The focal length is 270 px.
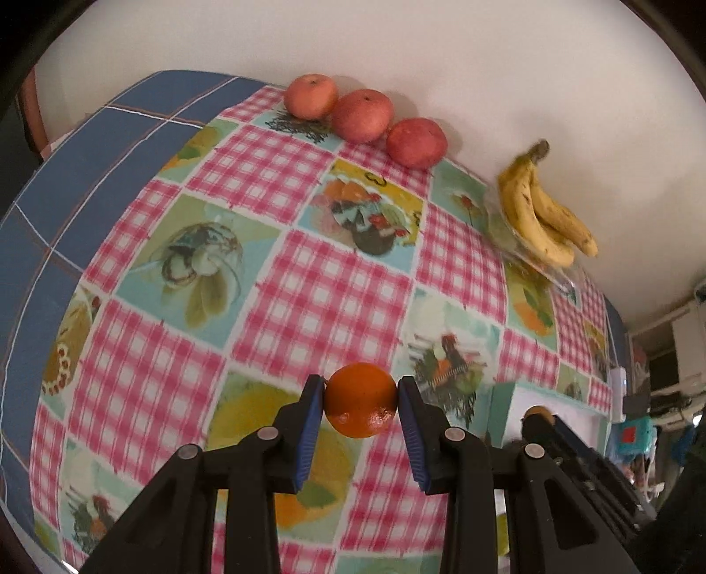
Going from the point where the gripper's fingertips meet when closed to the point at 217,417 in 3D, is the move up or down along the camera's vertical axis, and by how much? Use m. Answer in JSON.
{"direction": "down", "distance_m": 0.040}

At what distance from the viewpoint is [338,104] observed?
26.1 cm

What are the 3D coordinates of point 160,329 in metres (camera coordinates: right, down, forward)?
(-0.148, 0.014, 0.164)

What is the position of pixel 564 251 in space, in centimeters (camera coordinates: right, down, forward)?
(27.4, -7.8, 27.6)

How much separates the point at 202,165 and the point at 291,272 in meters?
0.158

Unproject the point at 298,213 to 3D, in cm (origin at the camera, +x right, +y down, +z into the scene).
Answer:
(-5.3, -8.9, 23.2)

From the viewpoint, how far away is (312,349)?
201 mm

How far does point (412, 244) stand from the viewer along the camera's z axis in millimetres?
263

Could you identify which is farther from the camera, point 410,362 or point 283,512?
point 410,362

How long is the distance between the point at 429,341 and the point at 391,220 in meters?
0.127

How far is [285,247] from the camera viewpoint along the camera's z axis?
0.720 feet

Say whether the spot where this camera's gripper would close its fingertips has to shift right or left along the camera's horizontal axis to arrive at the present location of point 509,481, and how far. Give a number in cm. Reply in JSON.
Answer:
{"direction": "right", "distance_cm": 4.4}

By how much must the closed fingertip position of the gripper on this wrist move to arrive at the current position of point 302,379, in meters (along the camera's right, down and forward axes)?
(-0.040, 0.015, 0.061)

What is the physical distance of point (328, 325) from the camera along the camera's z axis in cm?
21.1

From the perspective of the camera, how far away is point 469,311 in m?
0.260

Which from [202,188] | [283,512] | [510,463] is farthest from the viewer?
[202,188]

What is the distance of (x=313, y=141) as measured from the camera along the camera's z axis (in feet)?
0.898

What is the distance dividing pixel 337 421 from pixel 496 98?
42.0 centimetres

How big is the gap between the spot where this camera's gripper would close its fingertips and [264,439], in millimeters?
67

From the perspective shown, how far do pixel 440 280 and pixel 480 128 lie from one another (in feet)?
0.858

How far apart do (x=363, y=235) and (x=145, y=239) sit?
0.204 metres

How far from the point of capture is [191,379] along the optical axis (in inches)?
6.41

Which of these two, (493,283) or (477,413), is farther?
(493,283)

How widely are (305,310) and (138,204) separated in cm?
20.0

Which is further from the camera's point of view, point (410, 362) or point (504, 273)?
point (504, 273)

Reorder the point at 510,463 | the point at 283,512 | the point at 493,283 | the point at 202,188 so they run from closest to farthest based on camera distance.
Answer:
1. the point at 510,463
2. the point at 283,512
3. the point at 202,188
4. the point at 493,283

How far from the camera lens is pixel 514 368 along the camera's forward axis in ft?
0.859
